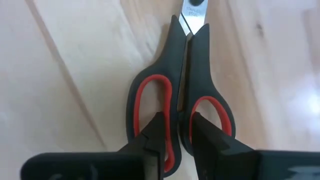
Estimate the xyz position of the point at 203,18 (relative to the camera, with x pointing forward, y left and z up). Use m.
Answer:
(0.105, -0.028, 0.047)

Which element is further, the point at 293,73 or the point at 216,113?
the point at 293,73

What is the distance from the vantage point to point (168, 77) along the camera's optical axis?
0.100 meters

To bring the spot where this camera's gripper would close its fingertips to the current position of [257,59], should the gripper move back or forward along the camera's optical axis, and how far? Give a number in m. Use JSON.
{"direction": "forward", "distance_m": 0.024}

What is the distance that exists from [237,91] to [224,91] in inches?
0.48

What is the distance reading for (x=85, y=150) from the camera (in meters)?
0.099

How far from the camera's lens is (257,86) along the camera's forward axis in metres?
0.136

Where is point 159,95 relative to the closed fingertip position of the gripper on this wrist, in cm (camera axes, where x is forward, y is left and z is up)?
(0.1, 1.1, 1.5)

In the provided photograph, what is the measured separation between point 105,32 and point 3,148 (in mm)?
85

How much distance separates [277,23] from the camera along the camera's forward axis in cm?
13.7

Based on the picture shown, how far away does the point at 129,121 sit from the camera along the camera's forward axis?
0.323 feet

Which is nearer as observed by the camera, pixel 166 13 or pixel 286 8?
pixel 166 13

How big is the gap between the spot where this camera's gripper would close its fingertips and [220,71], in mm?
50

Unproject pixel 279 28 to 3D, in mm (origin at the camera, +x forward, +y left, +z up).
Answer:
(138, -103, 54)

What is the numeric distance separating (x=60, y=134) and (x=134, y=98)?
4.8 centimetres

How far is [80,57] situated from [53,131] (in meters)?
0.046

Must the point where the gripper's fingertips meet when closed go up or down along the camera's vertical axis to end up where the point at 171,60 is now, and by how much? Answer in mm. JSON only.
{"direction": "up", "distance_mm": 37}

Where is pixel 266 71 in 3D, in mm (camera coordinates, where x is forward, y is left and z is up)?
(137, -90, 16)

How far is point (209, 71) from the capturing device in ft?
0.346

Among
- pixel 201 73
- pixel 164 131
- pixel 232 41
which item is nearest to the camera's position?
pixel 164 131

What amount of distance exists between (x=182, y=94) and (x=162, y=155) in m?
0.046

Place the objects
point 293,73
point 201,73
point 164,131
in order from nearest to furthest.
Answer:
point 164,131
point 201,73
point 293,73

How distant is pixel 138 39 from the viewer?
103 mm

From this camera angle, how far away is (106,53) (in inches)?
3.87

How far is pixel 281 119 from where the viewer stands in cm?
14.8

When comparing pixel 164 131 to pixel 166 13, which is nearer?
pixel 164 131

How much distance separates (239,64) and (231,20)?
3.4 centimetres
